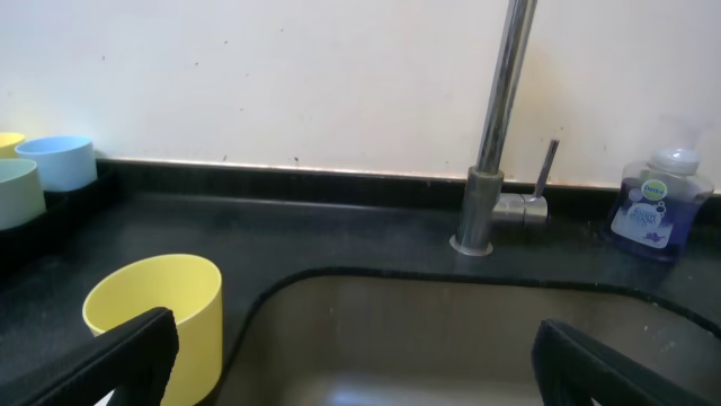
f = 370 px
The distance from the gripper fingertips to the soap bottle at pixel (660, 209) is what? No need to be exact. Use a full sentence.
The Euclidean distance from the gripper fingertips to the soap bottle at pixel (660, 209) is 0.43 metres.

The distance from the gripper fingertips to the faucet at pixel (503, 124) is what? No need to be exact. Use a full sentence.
The Euclidean distance from the gripper fingertips to the faucet at pixel (503, 124) is 0.31 metres.

